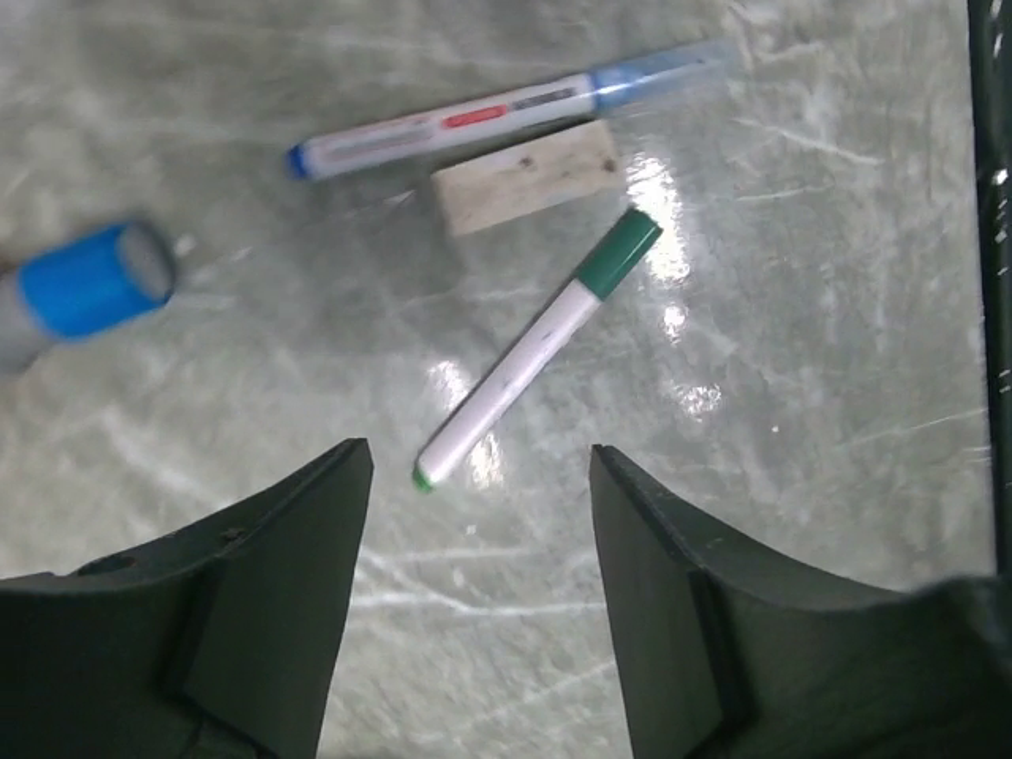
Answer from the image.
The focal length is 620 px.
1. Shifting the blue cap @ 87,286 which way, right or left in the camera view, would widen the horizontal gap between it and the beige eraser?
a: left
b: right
a
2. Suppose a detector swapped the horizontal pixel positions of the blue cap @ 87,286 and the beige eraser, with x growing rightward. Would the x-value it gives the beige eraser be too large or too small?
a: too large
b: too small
b
